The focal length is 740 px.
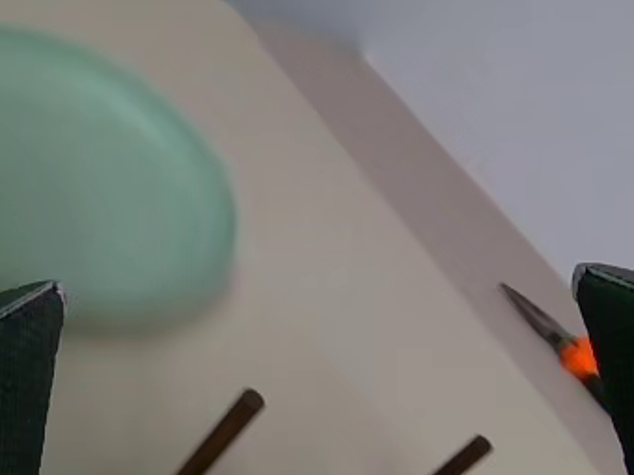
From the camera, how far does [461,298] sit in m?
0.553

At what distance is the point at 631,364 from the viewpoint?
9.2 cm

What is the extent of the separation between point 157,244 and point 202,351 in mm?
71

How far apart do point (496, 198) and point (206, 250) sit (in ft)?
1.327

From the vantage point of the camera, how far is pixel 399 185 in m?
0.667

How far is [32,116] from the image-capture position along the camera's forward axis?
39.4 cm

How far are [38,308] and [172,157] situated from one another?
370 mm

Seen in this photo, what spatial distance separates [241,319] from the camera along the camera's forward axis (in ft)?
1.232

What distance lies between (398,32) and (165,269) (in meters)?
0.516

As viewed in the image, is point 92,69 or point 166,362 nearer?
point 166,362

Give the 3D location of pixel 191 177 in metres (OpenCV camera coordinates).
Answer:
(-0.077, -0.036, 0.445)

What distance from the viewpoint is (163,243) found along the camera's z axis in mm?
385

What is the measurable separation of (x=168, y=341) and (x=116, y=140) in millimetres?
153

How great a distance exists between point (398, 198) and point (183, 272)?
0.300m

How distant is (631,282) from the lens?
0.093 metres

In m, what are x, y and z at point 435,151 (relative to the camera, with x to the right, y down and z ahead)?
(0.119, -0.087, 0.770)

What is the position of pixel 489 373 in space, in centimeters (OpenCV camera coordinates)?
(11.2, 8.9, 49.2)

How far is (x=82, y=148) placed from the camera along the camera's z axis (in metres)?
0.404

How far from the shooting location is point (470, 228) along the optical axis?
2.236ft
